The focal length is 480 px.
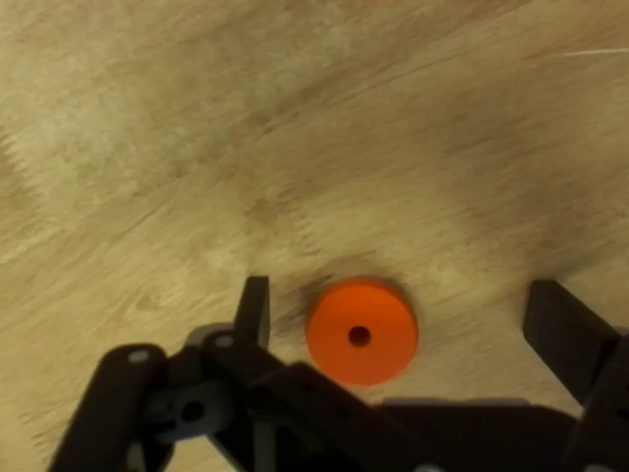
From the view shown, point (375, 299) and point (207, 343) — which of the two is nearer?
point (207, 343)

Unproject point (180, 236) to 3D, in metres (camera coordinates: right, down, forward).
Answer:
(-0.047, 0.000, 0.168)

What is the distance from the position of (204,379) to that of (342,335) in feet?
0.205

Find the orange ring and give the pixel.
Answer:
[361,314]

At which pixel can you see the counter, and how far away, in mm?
[147,164], 164 mm

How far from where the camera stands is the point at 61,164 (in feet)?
0.545

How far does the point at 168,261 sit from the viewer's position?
0.170 m

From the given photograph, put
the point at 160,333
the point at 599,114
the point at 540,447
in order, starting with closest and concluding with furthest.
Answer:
1. the point at 540,447
2. the point at 599,114
3. the point at 160,333

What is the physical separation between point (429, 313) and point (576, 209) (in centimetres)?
5.8

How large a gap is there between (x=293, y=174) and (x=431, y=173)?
4.5 cm

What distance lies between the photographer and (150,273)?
0.171 metres

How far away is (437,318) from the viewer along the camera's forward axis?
0.166 metres

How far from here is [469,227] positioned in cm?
16.0

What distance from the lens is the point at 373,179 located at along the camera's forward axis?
159 millimetres

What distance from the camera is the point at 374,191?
6.30 inches

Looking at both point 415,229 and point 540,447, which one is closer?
point 540,447

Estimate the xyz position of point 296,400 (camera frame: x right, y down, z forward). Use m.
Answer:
(-0.003, 0.030, 0.087)

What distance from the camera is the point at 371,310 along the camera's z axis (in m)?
0.160
